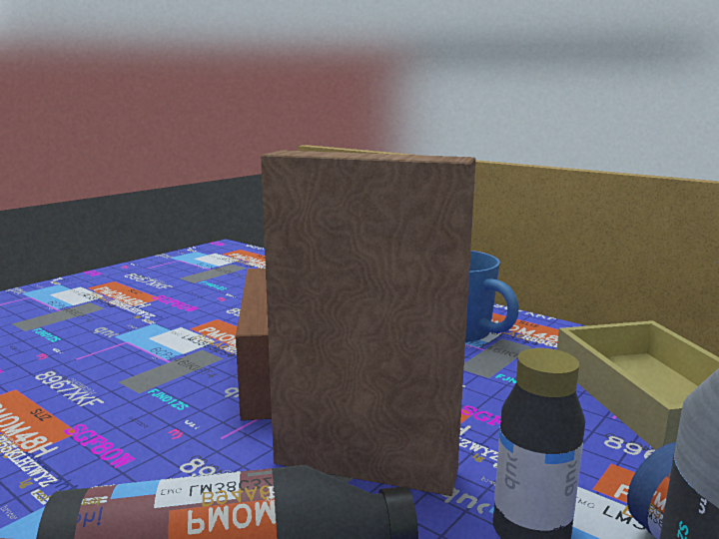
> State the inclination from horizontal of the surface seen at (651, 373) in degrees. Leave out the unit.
0
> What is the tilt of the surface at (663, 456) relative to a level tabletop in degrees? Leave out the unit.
25
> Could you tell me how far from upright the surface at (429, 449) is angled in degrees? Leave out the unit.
0
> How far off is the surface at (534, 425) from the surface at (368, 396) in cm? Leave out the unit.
10.0
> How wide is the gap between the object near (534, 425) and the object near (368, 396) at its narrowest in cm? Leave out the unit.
2.7
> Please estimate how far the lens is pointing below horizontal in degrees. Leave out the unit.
17
